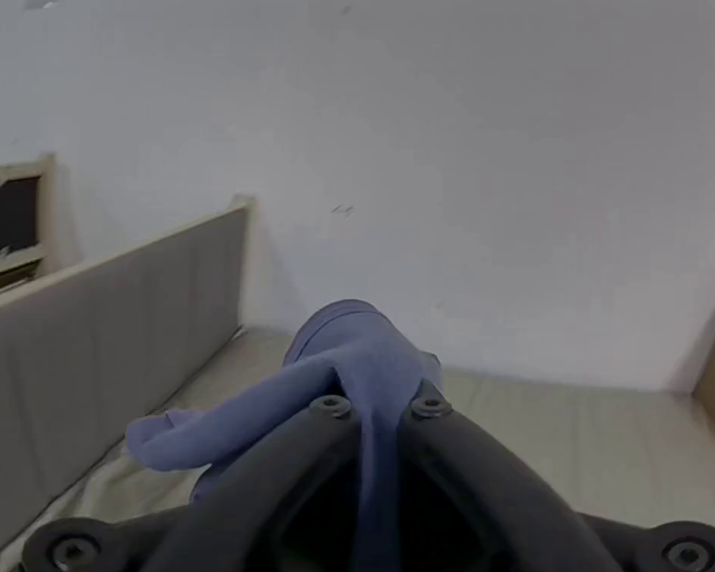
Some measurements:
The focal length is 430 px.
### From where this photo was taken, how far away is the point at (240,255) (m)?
1.166

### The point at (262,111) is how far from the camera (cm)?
112.0

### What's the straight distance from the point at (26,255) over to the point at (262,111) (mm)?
1056

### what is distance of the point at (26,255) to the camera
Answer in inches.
51.2

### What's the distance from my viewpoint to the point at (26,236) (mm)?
1286

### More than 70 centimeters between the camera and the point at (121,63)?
yes

